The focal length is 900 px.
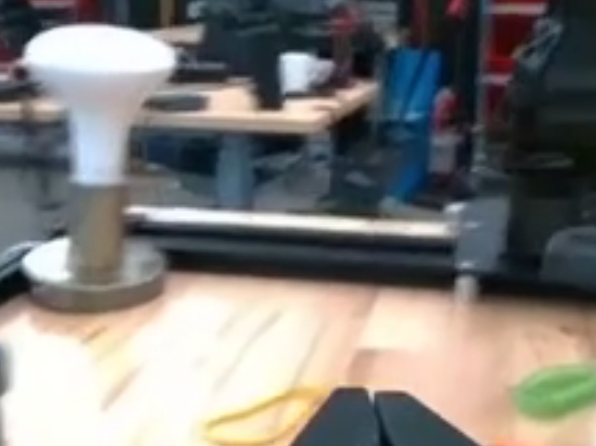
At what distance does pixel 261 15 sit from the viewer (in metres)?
2.42

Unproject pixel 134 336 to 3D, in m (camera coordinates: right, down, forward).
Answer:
(-0.103, 0.072, 0.560)

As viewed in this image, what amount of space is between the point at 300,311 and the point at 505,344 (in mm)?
137

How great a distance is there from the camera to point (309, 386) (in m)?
0.49

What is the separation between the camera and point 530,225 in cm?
63.1

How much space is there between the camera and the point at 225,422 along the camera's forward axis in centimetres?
44.8

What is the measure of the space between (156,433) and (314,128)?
148.2 cm

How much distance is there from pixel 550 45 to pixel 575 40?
0.01m

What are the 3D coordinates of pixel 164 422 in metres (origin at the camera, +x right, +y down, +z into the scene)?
(-0.067, 0.101, 0.448)

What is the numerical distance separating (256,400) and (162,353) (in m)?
0.09

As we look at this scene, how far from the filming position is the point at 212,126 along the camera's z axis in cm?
188.8

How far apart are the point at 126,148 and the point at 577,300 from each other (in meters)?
0.33

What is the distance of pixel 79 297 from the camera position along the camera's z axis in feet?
1.95

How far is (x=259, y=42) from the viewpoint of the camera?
2.08 metres

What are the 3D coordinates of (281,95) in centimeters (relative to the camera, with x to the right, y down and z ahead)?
(-3.7, -28.1, 202.2)

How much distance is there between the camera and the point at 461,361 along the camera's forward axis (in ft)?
1.72

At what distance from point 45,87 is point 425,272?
29.2 centimetres

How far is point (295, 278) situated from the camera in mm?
671
